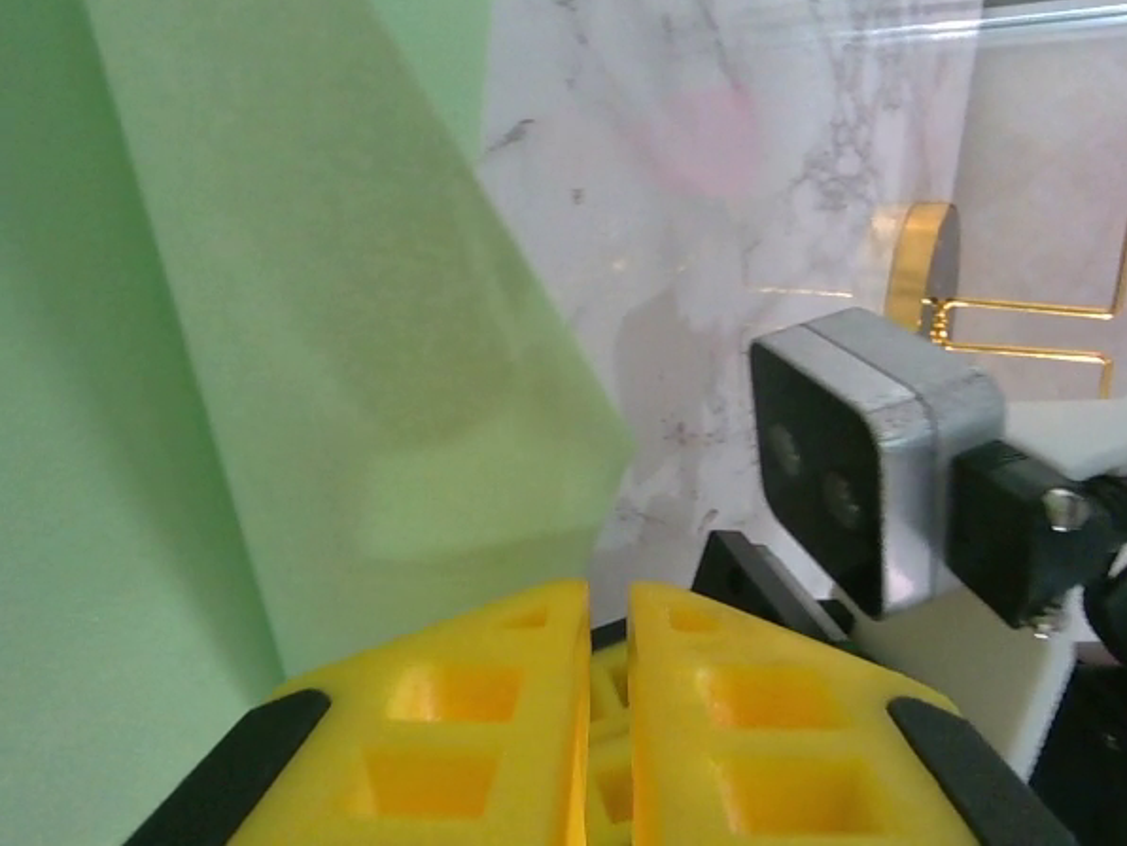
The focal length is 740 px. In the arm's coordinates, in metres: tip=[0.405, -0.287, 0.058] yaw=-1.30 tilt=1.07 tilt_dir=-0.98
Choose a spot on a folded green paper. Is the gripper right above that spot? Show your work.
Folded green paper: pixel (286, 315)
Going straight down, the gripper lands at: (359, 538)
Gap right in the picture: about -0.009 m
Gap up in the picture: about 0.037 m
Picture right, in the arm's axes = (cos(yaw), sin(yaw)) = (cos(-1.30), sin(-1.30)) = (0.267, -0.964)
Picture up, in the arm's axes = (-sin(yaw), cos(yaw)) = (0.964, 0.267)
Move = gap right * picture right + gap up * picture up = -0.009 * (0.267, -0.964) + 0.037 * (0.964, 0.267) = (0.033, 0.019) m
Goal = tip + move = (0.405, -0.287) + (0.033, 0.019) = (0.438, -0.268) m
Length of the move = sqrt(0.033^2 + 0.019^2) = 0.038 m
Lined up (within 0.02 m)? 0.038 >= 0.02, so no
